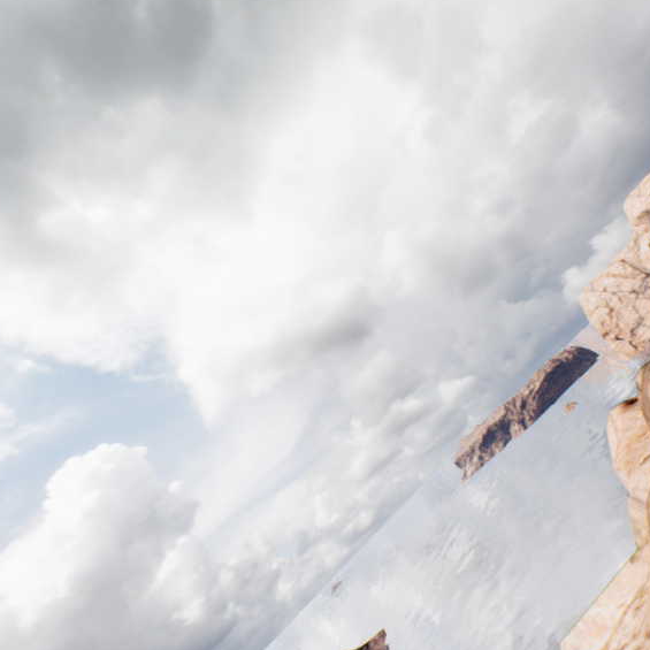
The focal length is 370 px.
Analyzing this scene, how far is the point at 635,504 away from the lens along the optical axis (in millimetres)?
14702

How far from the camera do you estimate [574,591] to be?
2075 inches

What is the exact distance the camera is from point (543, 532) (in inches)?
2999

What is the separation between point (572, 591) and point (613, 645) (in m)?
54.7

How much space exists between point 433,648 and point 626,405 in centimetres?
7643

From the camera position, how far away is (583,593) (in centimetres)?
5088

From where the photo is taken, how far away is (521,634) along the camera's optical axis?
5498 centimetres

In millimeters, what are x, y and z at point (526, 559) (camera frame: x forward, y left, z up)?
(72706, -39524, -45632)

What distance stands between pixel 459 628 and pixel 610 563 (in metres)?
35.9

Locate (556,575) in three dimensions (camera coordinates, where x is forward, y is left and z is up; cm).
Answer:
(5972, -3727, -4007)

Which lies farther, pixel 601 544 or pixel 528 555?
pixel 528 555

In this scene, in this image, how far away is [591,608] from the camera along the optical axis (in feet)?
49.1

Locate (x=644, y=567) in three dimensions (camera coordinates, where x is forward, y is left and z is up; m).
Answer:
(13.46, -11.67, -8.79)

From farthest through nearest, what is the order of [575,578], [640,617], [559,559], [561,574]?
[559,559] > [561,574] > [575,578] > [640,617]

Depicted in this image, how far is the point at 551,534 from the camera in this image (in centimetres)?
7251

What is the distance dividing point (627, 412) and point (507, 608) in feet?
196

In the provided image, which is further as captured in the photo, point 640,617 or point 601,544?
point 601,544

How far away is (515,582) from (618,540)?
23154mm

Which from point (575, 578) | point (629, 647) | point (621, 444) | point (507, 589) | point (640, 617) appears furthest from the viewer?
point (507, 589)

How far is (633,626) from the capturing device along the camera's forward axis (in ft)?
38.2

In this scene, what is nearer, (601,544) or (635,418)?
(635,418)

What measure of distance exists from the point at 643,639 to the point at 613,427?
74.5 ft

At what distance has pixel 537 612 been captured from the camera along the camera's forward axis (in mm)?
56002
